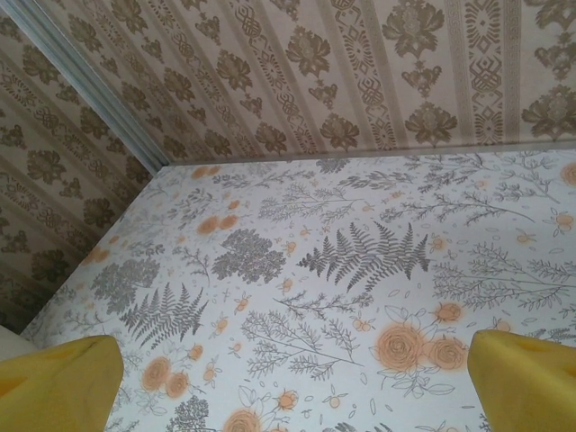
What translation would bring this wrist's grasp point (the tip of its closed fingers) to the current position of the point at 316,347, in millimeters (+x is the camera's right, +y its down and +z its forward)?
(25, 100, 267)

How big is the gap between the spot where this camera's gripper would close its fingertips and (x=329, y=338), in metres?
0.28

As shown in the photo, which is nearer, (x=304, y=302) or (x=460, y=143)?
(x=304, y=302)

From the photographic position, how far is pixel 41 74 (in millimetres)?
666

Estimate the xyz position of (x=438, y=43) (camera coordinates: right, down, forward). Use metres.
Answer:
(0.170, -0.198, 0.400)

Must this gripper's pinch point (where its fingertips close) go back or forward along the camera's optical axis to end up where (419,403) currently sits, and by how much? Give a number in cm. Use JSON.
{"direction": "forward", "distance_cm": 19.5}

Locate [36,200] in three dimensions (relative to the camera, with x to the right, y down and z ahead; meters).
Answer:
(-0.491, -0.030, 0.672)

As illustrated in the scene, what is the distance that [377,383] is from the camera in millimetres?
312

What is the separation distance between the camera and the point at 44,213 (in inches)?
26.88

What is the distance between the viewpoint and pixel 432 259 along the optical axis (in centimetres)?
37.2

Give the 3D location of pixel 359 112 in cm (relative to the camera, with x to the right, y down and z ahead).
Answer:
(10.2, -15.2, 52.1)

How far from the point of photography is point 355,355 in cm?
33.8

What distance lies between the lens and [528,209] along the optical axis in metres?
0.36

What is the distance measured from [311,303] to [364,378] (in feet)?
0.34

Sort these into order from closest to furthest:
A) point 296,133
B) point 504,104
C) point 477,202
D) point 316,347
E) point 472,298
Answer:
point 472,298, point 316,347, point 477,202, point 504,104, point 296,133

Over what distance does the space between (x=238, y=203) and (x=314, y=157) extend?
15.1 cm

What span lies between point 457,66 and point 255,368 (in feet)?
1.36

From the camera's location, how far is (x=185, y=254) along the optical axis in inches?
21.98

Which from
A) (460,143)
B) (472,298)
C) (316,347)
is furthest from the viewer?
(460,143)

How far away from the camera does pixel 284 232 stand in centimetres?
49.5

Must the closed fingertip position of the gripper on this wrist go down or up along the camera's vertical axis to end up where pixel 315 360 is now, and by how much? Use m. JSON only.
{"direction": "down", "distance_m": 0.110}

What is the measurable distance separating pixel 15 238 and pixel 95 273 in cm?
17.0

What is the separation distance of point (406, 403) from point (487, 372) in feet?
0.80

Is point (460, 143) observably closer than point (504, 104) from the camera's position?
No

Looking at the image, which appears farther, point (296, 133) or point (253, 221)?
point (296, 133)

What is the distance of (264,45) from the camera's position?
0.50m

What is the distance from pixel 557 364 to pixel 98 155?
85.3 centimetres
